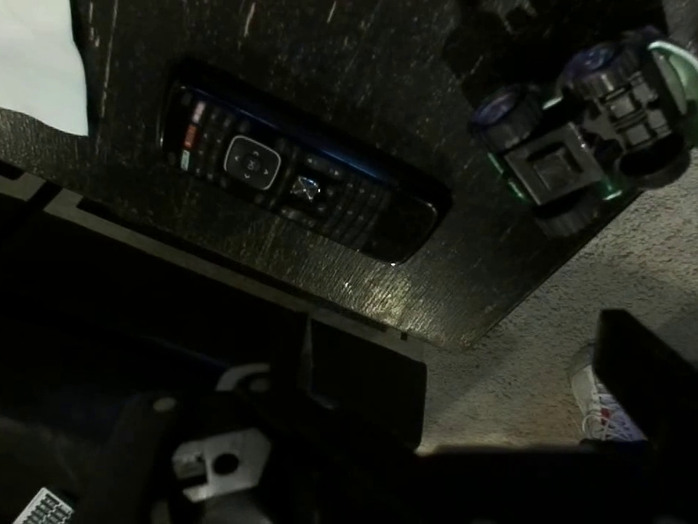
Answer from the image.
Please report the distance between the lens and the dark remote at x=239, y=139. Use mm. around 260 mm
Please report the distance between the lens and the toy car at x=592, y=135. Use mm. around 207 mm
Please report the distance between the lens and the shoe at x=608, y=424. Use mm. around 901 mm
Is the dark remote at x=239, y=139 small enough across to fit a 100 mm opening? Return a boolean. true
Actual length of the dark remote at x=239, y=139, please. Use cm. around 14.6 cm
